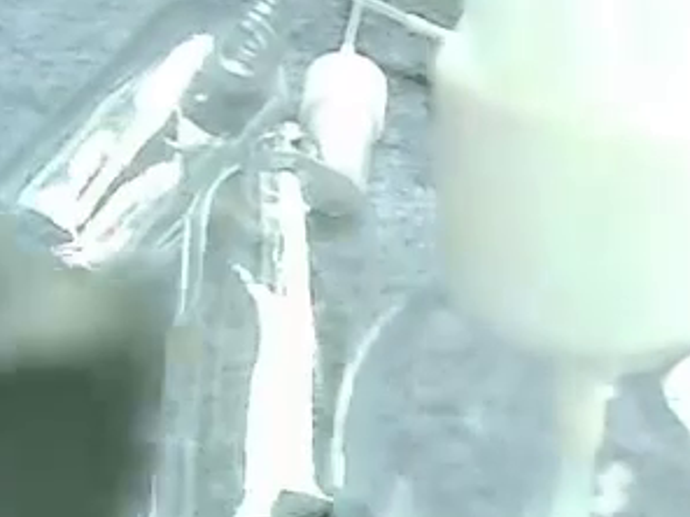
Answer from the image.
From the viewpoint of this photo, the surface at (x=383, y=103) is 28.4 cm away.
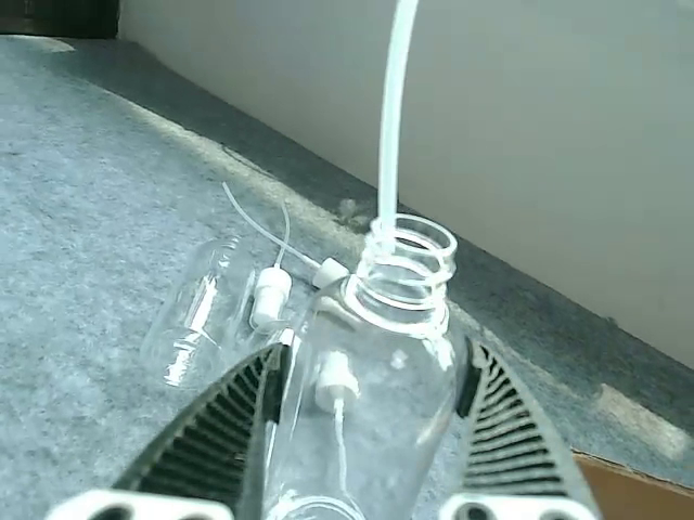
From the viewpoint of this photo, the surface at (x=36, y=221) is 31.6 cm away.
